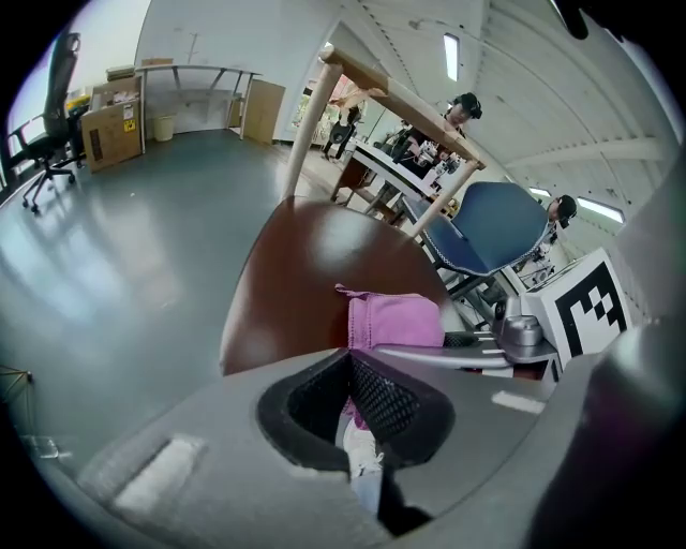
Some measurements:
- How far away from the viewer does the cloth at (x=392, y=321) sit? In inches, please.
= 6
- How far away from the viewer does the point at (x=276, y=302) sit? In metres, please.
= 0.16
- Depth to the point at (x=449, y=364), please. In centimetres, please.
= 9
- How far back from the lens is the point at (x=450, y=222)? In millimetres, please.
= 681
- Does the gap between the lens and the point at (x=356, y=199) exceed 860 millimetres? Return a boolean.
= true
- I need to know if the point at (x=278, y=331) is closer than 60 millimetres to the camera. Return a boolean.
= false
